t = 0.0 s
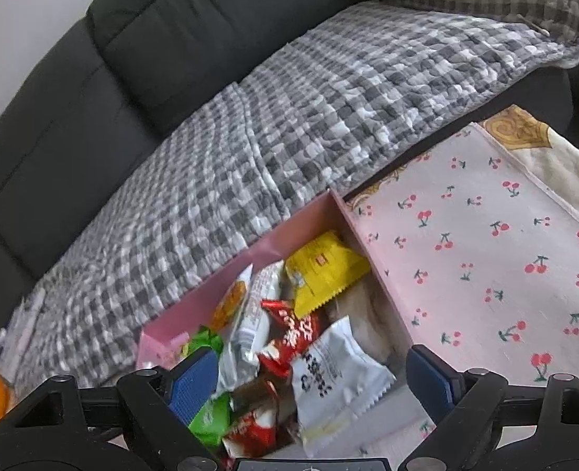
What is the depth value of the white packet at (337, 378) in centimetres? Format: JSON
{"answer_cm": 20.1}
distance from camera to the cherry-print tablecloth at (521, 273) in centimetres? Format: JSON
{"answer_cm": 21.7}
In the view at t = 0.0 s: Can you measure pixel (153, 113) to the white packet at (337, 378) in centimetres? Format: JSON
{"answer_cm": 77.0}
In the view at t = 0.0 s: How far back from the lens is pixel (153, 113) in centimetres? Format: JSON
{"answer_cm": 80.4}
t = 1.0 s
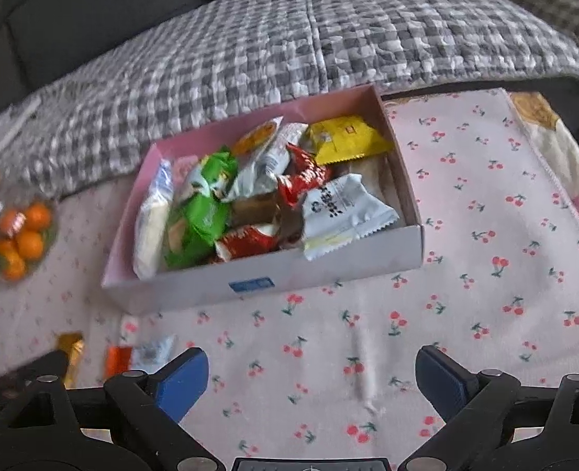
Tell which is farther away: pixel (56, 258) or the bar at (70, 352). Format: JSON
{"answer": "pixel (56, 258)"}
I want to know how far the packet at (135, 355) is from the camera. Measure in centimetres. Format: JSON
{"answer_cm": 28.3}
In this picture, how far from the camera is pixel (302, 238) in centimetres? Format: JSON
{"answer_cm": 26.2}
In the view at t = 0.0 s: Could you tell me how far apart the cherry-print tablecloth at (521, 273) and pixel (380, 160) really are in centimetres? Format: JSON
{"answer_cm": 16.9}
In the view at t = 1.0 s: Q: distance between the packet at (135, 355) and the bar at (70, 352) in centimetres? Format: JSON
{"answer_cm": 9.1}
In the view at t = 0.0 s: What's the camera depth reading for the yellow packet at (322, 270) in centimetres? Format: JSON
{"answer_cm": 28.5}
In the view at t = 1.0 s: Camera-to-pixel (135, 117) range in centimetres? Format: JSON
{"answer_cm": 45.2}
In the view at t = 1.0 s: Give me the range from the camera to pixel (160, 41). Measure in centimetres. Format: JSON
{"answer_cm": 65.7}
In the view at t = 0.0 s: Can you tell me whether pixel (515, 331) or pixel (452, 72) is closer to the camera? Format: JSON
{"answer": "pixel (515, 331)"}
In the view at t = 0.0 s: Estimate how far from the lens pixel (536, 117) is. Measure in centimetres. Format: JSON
{"answer_cm": 33.2}
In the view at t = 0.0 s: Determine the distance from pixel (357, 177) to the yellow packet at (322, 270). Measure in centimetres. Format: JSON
{"answer_cm": 10.8}
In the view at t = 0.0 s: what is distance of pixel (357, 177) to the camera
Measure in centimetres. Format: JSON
{"answer_cm": 34.9}
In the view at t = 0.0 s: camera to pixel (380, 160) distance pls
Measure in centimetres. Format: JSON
{"answer_cm": 34.3}
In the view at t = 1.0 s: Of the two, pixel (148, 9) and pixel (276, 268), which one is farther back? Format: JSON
{"answer": "pixel (148, 9)"}
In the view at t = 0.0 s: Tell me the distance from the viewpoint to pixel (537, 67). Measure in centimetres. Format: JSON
{"answer_cm": 29.7}
